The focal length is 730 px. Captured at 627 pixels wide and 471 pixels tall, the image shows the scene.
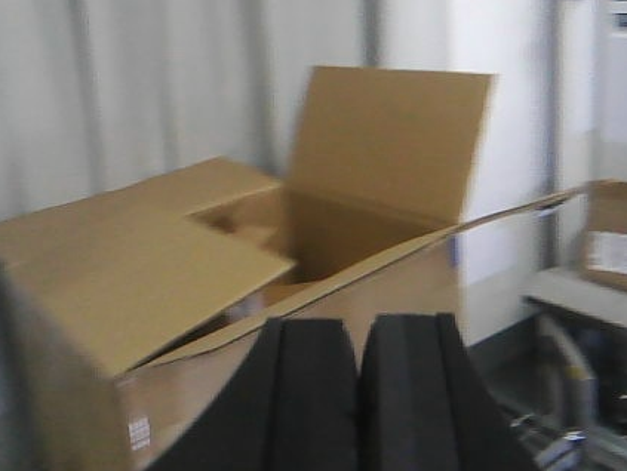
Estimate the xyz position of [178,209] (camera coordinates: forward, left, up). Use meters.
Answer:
(1.253, 0.226, 0.045)

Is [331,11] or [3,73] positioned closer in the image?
[3,73]

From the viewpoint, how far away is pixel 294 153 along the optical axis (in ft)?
4.34

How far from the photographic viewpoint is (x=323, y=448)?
0.08 meters

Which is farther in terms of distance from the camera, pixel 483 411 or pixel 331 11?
pixel 331 11

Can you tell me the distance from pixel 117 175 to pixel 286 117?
0.33m

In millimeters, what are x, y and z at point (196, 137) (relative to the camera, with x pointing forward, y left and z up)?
(1431, 227, 193)

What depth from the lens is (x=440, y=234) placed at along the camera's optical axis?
0.86 meters

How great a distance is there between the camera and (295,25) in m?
1.37

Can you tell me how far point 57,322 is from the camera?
88.9 centimetres

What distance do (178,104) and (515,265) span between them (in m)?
0.88

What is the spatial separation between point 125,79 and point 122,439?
2.470ft

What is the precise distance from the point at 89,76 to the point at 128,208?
24.5 centimetres

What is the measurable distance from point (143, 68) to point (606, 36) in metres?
0.91

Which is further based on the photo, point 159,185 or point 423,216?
point 159,185

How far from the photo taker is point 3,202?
4.170ft

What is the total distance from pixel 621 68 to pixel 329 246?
2.329 feet

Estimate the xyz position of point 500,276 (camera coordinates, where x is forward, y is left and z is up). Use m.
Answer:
(1.726, -0.444, -0.097)

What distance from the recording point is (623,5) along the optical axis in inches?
54.12

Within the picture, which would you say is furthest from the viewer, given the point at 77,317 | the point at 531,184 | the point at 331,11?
the point at 531,184

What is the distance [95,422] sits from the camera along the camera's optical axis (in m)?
0.84

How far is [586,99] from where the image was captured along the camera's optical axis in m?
1.52

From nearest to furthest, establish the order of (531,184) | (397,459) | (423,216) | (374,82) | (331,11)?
(397,459), (423,216), (374,82), (331,11), (531,184)
